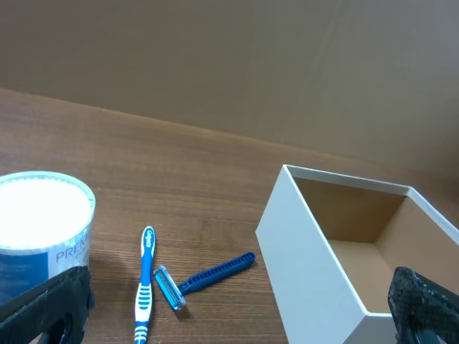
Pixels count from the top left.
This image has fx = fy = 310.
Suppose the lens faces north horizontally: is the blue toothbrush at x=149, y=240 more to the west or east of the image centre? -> west
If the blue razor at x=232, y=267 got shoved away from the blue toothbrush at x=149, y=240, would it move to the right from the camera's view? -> yes
